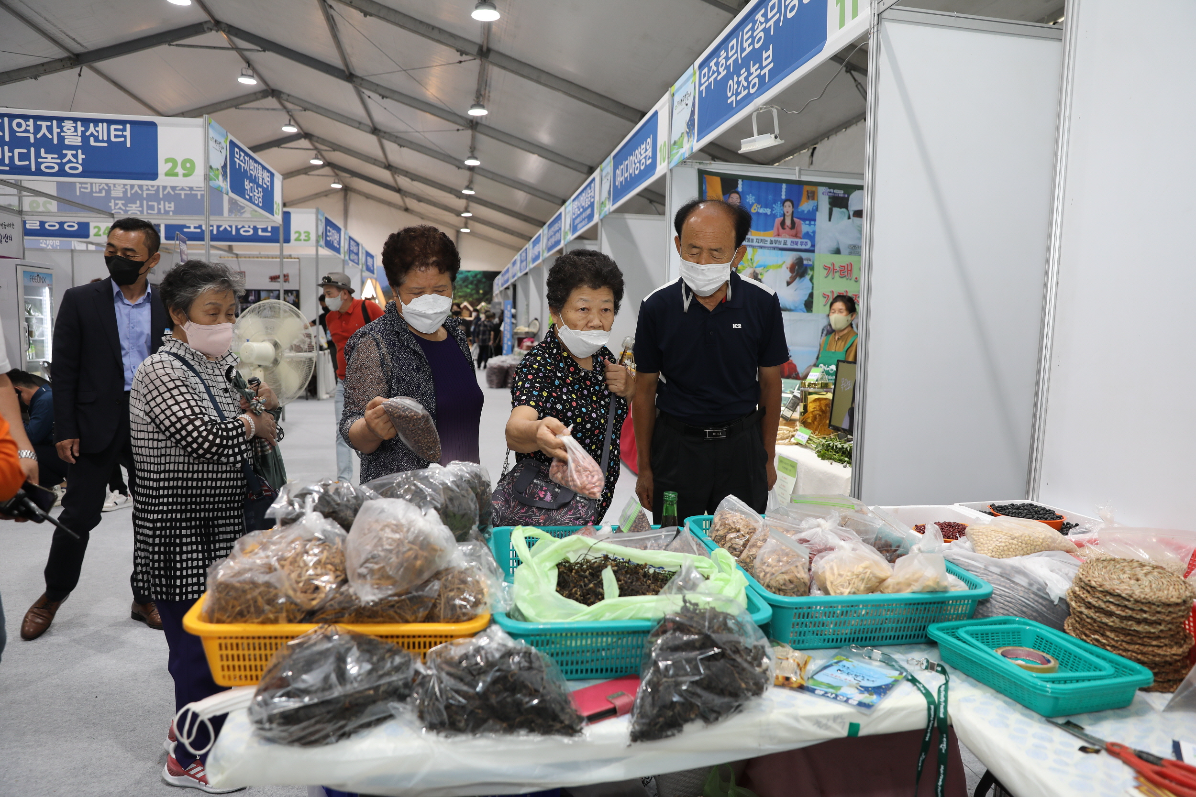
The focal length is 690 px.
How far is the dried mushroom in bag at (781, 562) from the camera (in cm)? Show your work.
Opposite edges: (777, 530), (777, 594)
Actual size ≈ 13.1 cm
Size in the image = 594 - 530 = 64 px
Depth = focal length * actual size / size in the image = 690 * 13.1 / 64 = 141.2 cm
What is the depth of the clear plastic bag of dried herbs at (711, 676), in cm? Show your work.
Opposite edges: (673, 595), (673, 735)
Actual size ≈ 22.2 cm
Size in the image = 735 - 595 = 140 px
Depth = focal length * actual size / size in the image = 690 * 22.2 / 140 = 109.4 cm
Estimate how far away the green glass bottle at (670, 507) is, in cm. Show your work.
Opposite edges: (669, 490), (669, 526)
Actual size ≈ 9.8 cm
Size in the image = 526 - 490 = 36 px
Depth = focal length * actual size / size in the image = 690 * 9.8 / 36 = 187.8 cm
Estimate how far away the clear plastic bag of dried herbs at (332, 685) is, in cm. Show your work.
Opposite edges: (256, 686), (411, 686)
Actual size ≈ 23.0 cm
Size in the image = 411 - 256 = 155 px
Depth = focal length * actual size / size in the image = 690 * 23.0 / 155 = 102.4 cm
